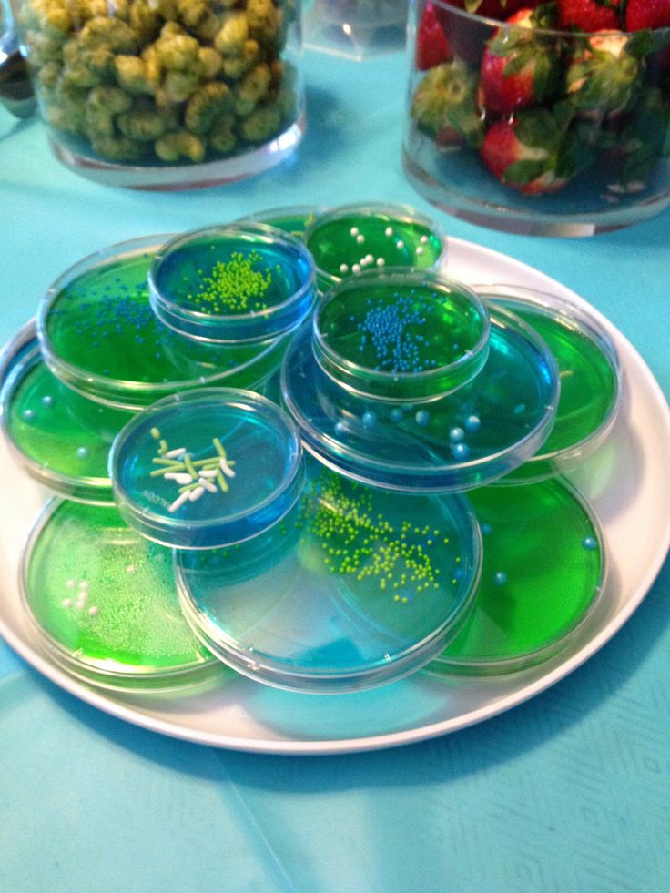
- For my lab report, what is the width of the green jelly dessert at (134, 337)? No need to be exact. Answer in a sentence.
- Side to side, the width of the green jelly dessert at (134, 337) is about 0.08 meters.
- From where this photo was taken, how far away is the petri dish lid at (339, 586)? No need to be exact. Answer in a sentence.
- The camera is separated from the petri dish lid at (339, 586) by 0.37 meters.
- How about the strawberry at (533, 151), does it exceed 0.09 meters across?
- No.
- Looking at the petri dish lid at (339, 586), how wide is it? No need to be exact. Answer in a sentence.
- The physical width of the petri dish lid at (339, 586) comes out to 0.09 meters.
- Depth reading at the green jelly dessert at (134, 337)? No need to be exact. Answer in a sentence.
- In camera coordinates, the green jelly dessert at (134, 337) has a depth of 0.43 meters.
